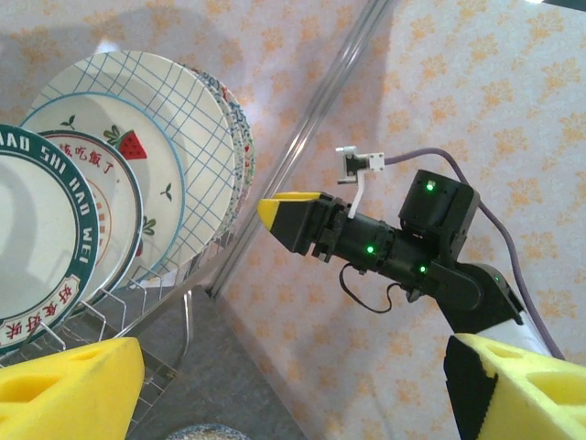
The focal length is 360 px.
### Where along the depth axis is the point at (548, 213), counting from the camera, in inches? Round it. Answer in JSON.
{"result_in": 23}

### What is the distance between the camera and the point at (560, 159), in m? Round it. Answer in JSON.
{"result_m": 0.58}

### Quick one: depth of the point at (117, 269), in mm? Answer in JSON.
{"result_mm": 315}

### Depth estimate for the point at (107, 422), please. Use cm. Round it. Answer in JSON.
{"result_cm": 8}

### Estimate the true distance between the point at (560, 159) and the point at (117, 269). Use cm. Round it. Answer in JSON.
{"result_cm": 67}

